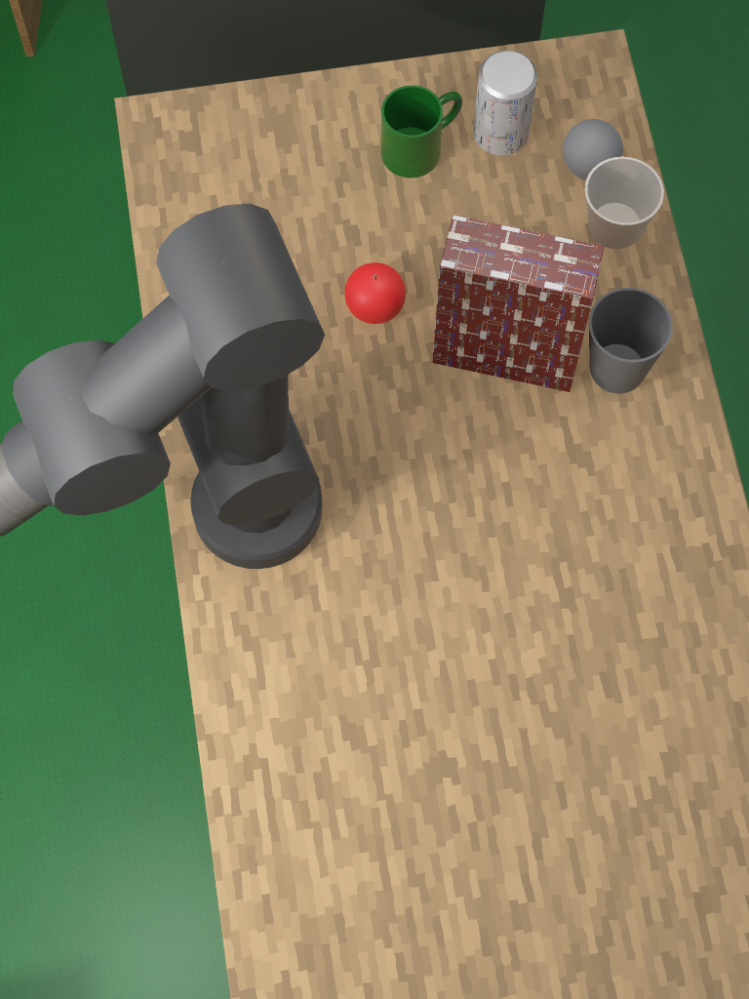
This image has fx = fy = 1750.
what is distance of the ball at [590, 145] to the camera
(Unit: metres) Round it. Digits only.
2.0

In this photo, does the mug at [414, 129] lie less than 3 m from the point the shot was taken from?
yes

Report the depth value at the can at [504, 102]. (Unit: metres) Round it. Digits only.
2.0

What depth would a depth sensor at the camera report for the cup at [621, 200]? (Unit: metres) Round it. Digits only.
2.0

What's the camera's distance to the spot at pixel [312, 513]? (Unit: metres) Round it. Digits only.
1.9

